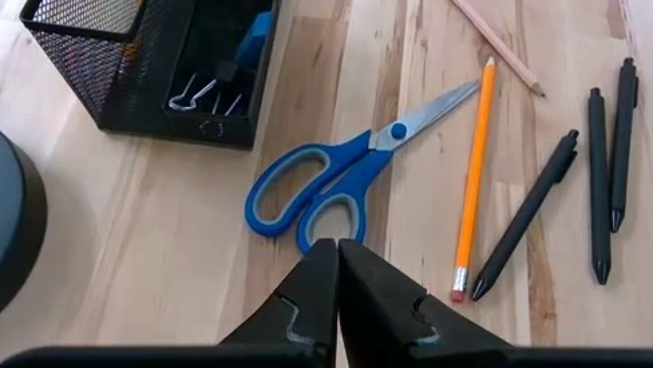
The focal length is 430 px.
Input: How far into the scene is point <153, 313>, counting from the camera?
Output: About 23.6 centimeters.
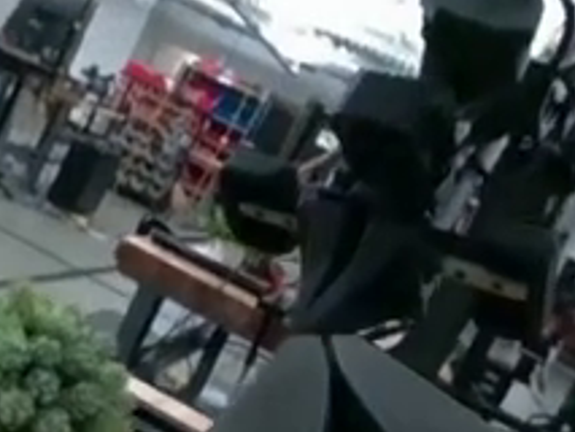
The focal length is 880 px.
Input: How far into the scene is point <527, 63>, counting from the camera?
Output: About 45.8 centimeters.
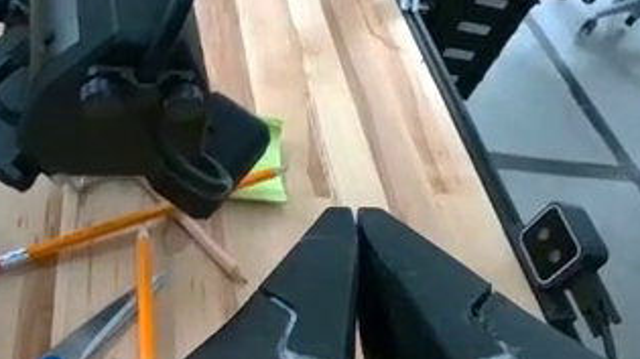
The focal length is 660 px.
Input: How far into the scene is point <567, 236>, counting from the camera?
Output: About 44.0 centimeters.
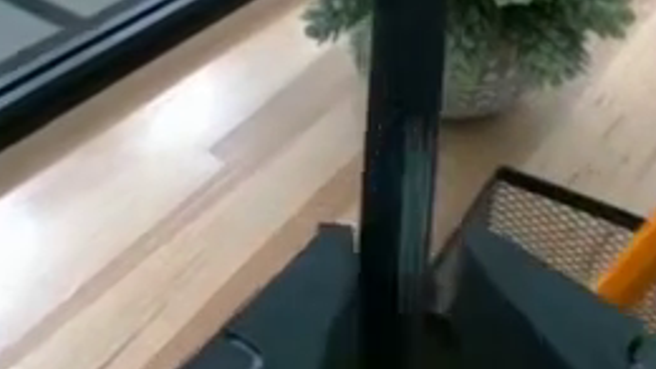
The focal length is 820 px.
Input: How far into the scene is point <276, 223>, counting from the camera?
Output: About 30.9 centimeters.
